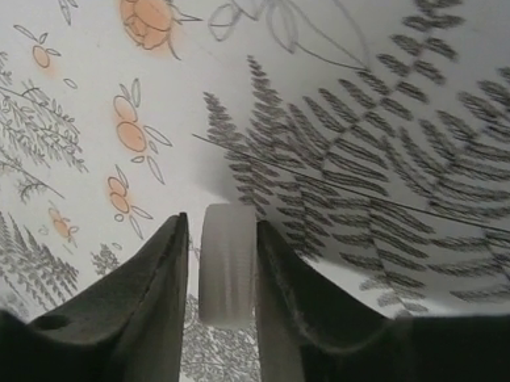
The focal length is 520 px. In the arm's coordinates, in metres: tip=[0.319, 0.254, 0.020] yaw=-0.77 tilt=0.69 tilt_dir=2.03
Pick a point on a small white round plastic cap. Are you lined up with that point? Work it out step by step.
Small white round plastic cap: at (228, 242)
Where the gripper would land if lowered straight down: (219, 228)
Error right in the picture: about 0.008 m
Error up in the picture: about 0.005 m, after correcting for the viewing angle (in raw pixels, the point is below the landing spot)
Picture right, in the arm's axes = (cos(yaw), sin(yaw)) = (cos(-0.77), sin(-0.77)) = (0.718, -0.696)
Picture up, in the arm's axes = (-sin(yaw), cos(yaw)) = (0.696, 0.718)
Move = error right * picture right + error up * picture up = 0.008 * (0.718, -0.696) + 0.005 * (0.696, 0.718) = (0.009, -0.002) m
Goal = tip + move = (0.319, 0.254) + (0.009, -0.002) = (0.328, 0.252) m
Distance to move = sqrt(0.009^2 + (-0.002)^2) = 0.009 m
Lined up (within 0.02 m)? 0.009 < 0.02, so yes
